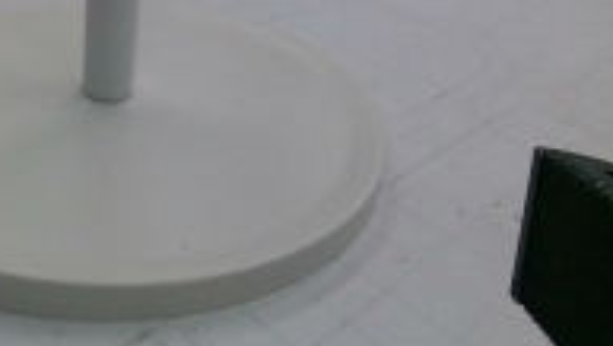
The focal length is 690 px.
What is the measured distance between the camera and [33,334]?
6.58 inches

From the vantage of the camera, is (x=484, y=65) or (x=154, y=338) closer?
(x=154, y=338)

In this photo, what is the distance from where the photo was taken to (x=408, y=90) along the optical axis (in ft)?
1.067

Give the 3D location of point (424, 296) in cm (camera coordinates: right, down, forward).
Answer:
(3.3, 3.6, 21.1)

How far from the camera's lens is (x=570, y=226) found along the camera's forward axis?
100 mm

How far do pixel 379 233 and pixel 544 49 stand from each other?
0.214 m

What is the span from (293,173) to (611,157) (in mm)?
145

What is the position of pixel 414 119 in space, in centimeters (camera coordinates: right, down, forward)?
(4.4, -2.3, 30.3)

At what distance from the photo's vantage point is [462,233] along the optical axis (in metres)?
0.241

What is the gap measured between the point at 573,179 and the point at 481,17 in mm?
345

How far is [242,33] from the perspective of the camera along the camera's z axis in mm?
323

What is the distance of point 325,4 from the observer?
404 mm

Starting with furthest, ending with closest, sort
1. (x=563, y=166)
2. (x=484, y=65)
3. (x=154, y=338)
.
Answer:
(x=484, y=65)
(x=154, y=338)
(x=563, y=166)

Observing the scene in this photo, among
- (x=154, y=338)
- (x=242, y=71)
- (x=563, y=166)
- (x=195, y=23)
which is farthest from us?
(x=195, y=23)

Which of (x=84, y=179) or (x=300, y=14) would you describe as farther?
(x=300, y=14)

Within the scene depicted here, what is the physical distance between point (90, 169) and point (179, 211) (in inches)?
1.32

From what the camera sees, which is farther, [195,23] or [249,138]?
[195,23]

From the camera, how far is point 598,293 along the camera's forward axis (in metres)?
0.094

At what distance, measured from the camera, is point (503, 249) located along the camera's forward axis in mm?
238

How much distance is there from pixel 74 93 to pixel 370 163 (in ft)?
0.364

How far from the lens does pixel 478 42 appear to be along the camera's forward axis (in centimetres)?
39.1

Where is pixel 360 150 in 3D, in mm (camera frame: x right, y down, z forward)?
(18, -8, 254)

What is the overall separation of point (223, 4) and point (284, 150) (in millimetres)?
162
